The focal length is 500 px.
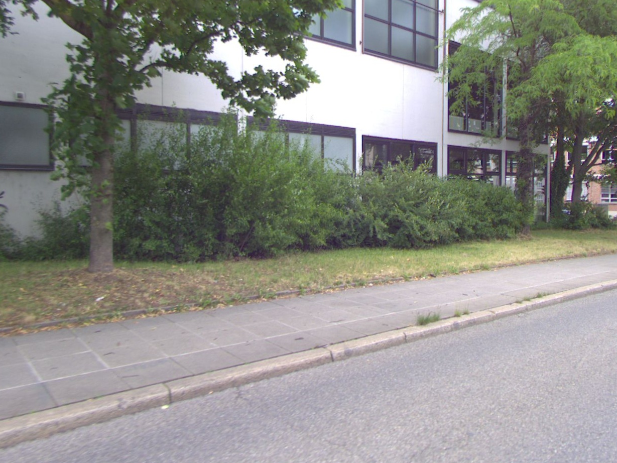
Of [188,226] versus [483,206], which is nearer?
[188,226]

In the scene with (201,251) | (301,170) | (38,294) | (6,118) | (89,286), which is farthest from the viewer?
(301,170)

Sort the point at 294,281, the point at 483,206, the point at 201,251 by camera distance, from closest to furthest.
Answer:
the point at 294,281 < the point at 201,251 < the point at 483,206

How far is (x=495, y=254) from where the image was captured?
11913 mm

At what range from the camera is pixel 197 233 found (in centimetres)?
951

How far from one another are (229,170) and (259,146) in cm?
162

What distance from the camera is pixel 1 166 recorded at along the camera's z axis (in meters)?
10.1

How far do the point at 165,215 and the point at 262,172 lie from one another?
2158 millimetres

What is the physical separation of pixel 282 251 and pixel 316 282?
10.1ft

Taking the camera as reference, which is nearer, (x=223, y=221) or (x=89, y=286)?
(x=89, y=286)

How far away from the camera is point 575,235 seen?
1826 cm

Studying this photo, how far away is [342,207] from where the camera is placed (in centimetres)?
1323

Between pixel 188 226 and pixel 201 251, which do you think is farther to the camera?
pixel 188 226

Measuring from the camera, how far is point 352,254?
418 inches

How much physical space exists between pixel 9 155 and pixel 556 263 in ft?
39.8

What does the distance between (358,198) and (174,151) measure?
291 inches

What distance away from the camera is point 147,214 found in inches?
374

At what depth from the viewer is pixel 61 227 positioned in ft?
33.0

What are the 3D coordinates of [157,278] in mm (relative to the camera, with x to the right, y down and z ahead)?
(-2089, 628, 7012)

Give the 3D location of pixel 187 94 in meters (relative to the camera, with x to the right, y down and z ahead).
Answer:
(-3.06, -3.35, 12.57)

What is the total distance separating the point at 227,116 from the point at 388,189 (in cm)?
563

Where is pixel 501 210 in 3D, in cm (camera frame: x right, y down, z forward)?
(623, -66, 1588)

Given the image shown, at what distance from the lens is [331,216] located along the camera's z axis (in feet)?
39.7
